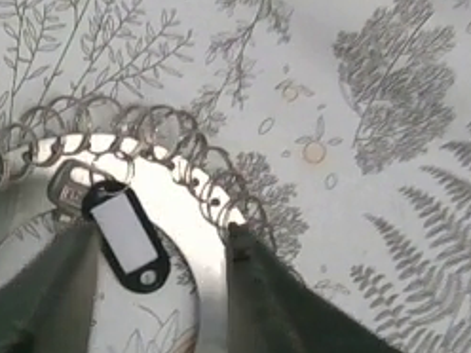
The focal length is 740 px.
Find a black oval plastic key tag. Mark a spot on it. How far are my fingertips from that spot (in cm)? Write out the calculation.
Where the fingertips would meet: at (150, 239), depth ≈ 14.9 cm
Black oval plastic key tag: at (133, 249), depth ≈ 29.0 cm
Forward = object depth - fingertip depth = 29.0 - 14.9 = 14.1 cm
Right of the fingertips ≈ -1.0 cm
Down from the fingertips ≈ 2.2 cm
Straight-line distance = √(forward² + right² + down²) = √(14.1² + (-1.0)² + 2.2²) = 14.3 cm
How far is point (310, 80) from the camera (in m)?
0.300
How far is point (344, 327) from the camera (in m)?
0.095
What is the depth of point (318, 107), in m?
0.300
